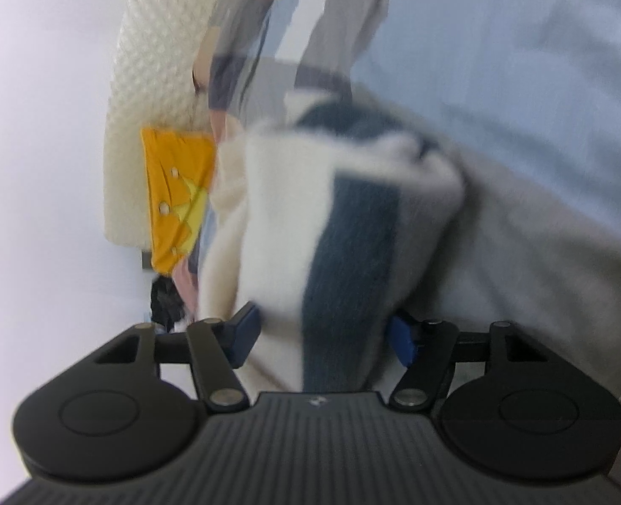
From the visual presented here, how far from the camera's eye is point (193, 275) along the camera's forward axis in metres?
1.072

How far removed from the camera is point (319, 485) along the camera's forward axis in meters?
0.039

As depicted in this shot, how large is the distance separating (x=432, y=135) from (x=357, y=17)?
7.47 inches

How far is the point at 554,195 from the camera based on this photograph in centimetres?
8.3

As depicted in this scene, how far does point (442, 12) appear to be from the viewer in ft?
0.432

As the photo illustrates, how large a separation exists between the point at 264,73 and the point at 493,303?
60.5cm

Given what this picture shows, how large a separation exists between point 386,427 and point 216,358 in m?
0.046

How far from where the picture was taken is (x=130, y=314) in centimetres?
161.7

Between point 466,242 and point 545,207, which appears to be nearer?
point 545,207

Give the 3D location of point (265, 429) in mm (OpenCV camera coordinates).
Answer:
(-9, 33, 51)

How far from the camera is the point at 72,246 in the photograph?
1.360 meters

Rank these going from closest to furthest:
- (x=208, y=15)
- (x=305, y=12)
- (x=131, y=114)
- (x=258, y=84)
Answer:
(x=305, y=12) → (x=258, y=84) → (x=208, y=15) → (x=131, y=114)

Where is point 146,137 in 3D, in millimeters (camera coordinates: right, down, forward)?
(-618, -418, 1002)

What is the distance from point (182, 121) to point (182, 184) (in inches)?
9.89

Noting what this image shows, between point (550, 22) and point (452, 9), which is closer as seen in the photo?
point (550, 22)

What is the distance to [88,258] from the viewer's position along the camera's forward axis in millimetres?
1430

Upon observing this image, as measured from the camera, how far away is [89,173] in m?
1.162

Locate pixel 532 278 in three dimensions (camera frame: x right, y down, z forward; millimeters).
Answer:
(80, 11, 93)

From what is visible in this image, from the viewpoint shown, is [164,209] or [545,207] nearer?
[545,207]

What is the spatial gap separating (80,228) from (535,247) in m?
1.779

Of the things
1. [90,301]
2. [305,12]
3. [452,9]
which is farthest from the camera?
[90,301]

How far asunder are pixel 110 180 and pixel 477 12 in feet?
4.663

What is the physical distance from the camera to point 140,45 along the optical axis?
0.845m
